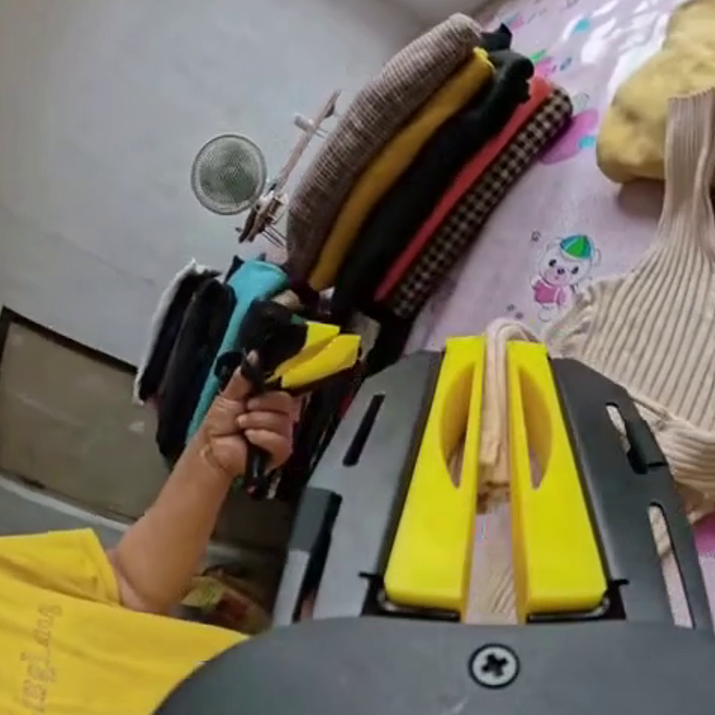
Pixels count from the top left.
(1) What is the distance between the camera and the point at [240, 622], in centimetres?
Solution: 222.8
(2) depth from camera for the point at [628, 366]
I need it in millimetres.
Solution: 378
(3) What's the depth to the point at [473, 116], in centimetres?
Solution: 61.4
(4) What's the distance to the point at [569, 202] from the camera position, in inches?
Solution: 22.4
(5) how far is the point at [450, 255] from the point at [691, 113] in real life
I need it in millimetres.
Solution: 519
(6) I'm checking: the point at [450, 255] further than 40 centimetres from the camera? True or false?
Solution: true
